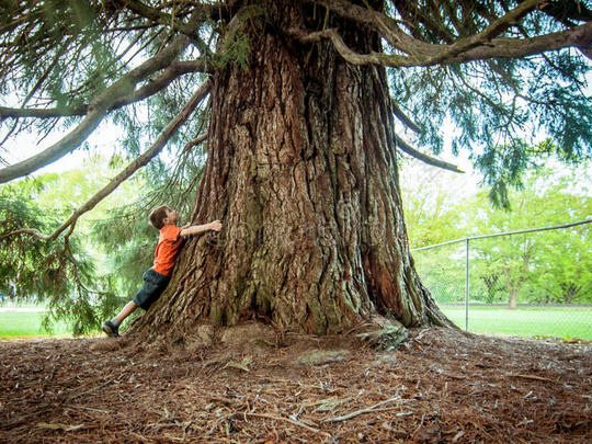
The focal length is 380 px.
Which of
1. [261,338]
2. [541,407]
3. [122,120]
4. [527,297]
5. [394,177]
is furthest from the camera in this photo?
[527,297]

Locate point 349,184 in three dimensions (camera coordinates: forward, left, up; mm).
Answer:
(2974, -419, 295)

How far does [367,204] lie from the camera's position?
10.0 ft

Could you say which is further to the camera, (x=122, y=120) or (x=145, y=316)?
(x=122, y=120)

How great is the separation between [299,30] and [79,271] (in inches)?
127

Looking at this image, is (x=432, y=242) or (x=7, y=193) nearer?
(x=7, y=193)

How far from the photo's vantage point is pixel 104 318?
3.89 m

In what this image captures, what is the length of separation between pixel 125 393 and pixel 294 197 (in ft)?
5.26

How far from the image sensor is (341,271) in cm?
265

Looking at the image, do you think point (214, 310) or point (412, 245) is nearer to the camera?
point (214, 310)

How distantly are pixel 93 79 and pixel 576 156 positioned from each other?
3.77 metres

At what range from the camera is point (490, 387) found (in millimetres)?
1894

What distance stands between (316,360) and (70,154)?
233 centimetres

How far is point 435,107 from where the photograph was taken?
14.9 feet

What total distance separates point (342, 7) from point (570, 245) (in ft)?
14.4

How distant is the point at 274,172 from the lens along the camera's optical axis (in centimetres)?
284

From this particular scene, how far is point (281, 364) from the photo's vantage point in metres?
2.18

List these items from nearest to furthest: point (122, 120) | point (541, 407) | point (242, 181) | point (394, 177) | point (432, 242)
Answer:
point (541, 407) < point (242, 181) < point (394, 177) < point (122, 120) < point (432, 242)

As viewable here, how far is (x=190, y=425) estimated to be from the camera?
1488 millimetres

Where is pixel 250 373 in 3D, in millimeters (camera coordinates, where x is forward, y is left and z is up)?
(2091, 255, -844)

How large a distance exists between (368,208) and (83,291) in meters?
2.93

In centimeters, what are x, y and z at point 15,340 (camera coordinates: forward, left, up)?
(439, 331, -140)

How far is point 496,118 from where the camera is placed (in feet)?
13.6
